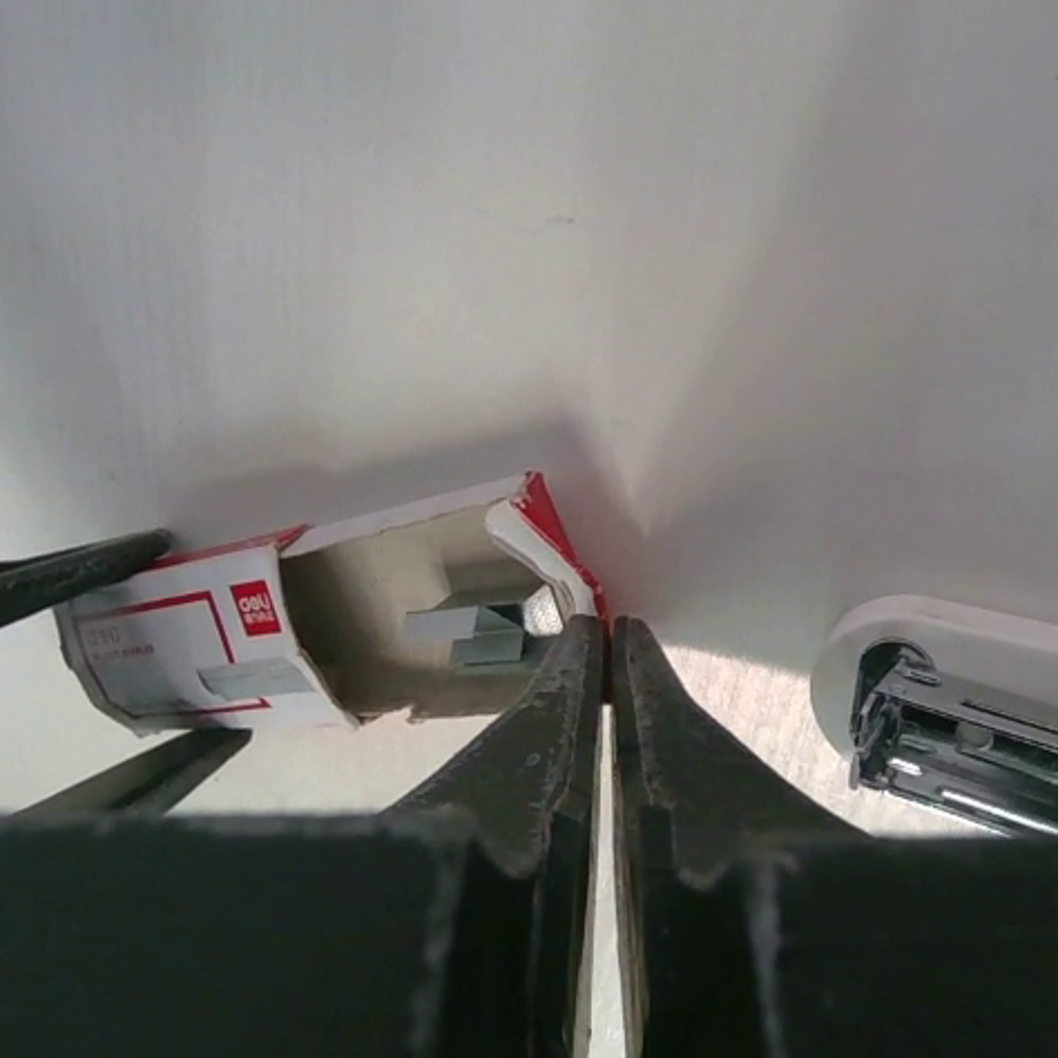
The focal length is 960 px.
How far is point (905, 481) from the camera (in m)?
0.127
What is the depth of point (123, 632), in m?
0.187
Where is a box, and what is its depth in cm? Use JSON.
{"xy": [335, 623], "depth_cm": 17.3}
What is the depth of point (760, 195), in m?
0.123
